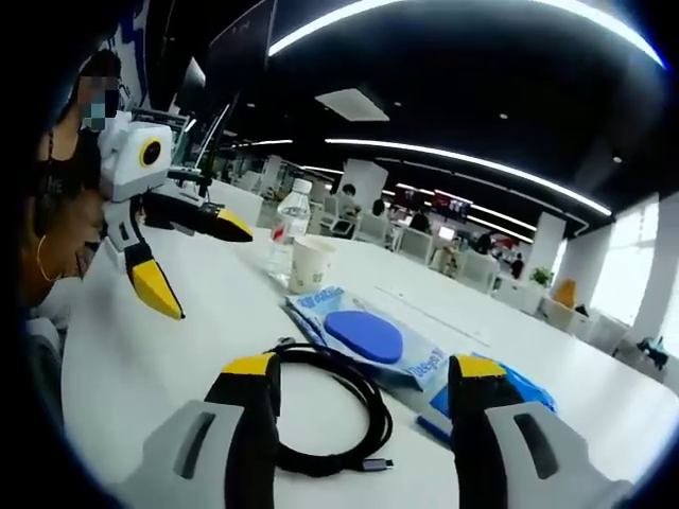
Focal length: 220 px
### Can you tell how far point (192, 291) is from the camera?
0.24 metres.

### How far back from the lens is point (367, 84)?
2.73 metres.

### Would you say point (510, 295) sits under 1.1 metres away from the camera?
No.

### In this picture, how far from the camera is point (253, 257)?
0.45 metres.

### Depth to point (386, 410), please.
0.16 metres.

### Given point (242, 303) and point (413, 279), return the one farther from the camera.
Point (413, 279).

